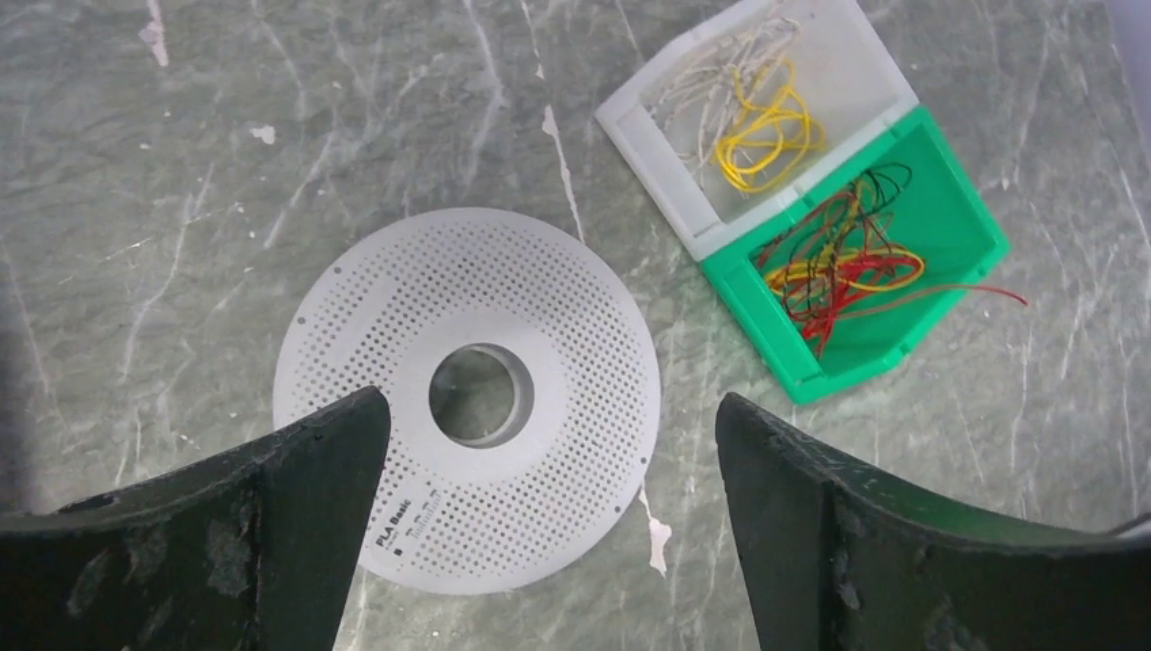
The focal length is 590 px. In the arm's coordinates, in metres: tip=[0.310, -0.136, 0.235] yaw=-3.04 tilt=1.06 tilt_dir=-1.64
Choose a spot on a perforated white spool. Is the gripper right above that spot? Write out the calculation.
Perforated white spool: pixel (569, 313)
Spot straight below the gripper: (457, 406)
Offset right in the image: about 0.052 m
Offset up in the image: about 0.050 m
Image right, in the arm's axes = (cos(yaw), sin(yaw)) = (cos(-3.04), sin(-3.04)) = (-0.995, -0.101)
Image up, in the arm's axes = (-sin(yaw), cos(yaw)) = (0.101, -0.995)
Move = offset right * image right + offset up * image up = 0.052 * (-0.995, -0.101) + 0.050 * (0.101, -0.995) = (-0.047, -0.055) m
Goal = tip + move = (0.310, -0.136) + (-0.047, -0.055) = (0.263, -0.191) m
Length of the move = sqrt((-0.047)^2 + (-0.055)^2) = 0.072 m
Lined up (within 0.02 m)? 0.072 >= 0.02, so no
